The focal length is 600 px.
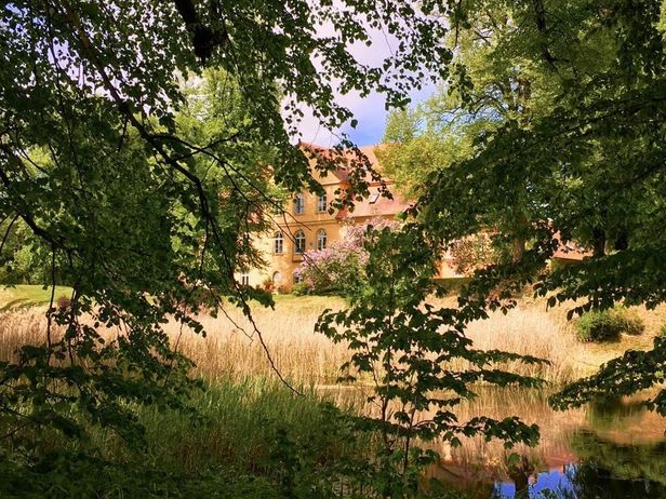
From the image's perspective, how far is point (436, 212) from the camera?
366 cm

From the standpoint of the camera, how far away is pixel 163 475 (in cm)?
331

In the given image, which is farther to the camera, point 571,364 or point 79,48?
point 571,364

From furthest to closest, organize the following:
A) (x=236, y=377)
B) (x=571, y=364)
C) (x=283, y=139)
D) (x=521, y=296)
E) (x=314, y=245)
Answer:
(x=314, y=245) > (x=521, y=296) > (x=571, y=364) > (x=236, y=377) > (x=283, y=139)

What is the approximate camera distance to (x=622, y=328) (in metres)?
16.8

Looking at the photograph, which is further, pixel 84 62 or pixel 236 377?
pixel 236 377

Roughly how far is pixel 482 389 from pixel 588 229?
749 centimetres

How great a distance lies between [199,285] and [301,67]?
1886mm

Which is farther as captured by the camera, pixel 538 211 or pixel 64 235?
pixel 538 211

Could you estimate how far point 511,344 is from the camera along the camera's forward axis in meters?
12.5

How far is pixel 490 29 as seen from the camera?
68.9ft

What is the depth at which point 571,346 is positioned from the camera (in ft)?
46.7

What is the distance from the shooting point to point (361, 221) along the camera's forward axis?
33985 millimetres

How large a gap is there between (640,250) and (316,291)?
2.09 meters

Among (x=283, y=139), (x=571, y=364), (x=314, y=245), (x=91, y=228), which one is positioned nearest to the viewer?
(x=91, y=228)

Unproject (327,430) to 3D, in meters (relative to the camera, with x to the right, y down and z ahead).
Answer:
(-0.04, 1.30, 4.32)

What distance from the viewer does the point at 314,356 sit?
11013 mm

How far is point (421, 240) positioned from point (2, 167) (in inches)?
103

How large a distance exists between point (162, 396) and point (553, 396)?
10.3 feet

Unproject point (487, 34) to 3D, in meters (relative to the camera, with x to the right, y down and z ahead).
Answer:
(5.78, -8.09, 22.54)

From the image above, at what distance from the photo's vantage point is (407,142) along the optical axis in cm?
2651

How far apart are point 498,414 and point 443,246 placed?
5.87m

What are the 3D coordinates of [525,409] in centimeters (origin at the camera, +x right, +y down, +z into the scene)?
(305, 254, 949)
